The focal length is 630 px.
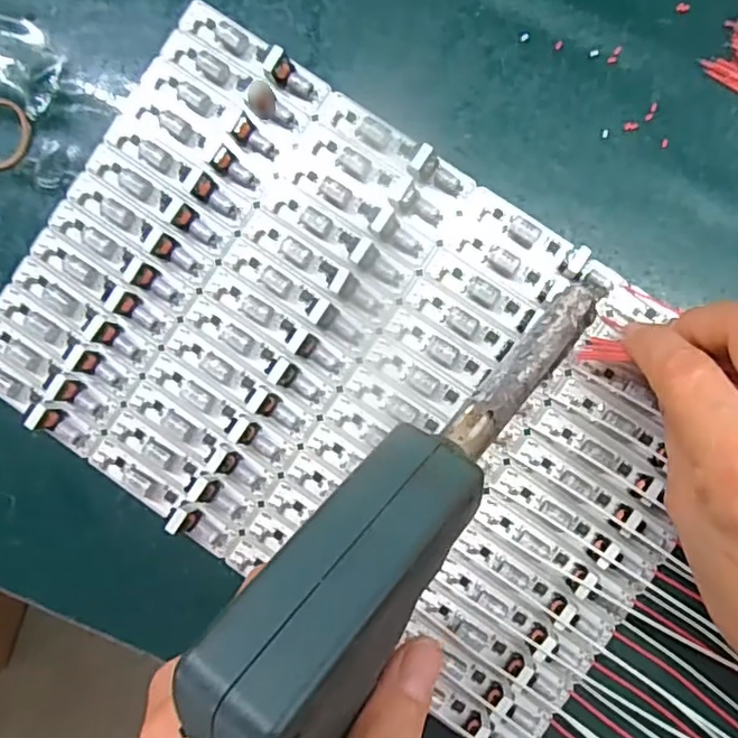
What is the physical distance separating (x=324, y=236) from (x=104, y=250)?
0.315 ft

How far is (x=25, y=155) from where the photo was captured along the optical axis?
0.295 metres

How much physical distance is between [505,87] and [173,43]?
0.146m

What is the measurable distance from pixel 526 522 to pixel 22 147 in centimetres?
27.6

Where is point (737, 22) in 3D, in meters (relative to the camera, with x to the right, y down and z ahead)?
(0.149, -0.140, 0.254)

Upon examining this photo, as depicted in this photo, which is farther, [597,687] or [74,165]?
[74,165]

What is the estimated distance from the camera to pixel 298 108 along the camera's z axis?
277mm

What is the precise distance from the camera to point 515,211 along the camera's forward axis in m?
0.265

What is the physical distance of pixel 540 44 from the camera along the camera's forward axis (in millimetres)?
267

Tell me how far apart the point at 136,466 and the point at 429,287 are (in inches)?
5.90

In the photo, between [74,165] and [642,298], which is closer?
[642,298]

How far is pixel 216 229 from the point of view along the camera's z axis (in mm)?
280

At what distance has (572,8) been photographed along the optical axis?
26.5 centimetres

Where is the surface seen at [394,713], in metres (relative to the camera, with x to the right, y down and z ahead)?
(0.008, 0.098, 0.177)

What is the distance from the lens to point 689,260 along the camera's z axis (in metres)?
0.258

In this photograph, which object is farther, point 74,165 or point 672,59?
point 74,165

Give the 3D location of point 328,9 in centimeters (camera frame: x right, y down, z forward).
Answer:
(-1.7, -15.5, 28.1)

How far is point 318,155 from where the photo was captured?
0.277 metres

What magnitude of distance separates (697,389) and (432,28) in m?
0.188

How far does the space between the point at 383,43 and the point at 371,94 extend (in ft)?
0.076

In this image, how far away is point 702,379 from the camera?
0.192 meters
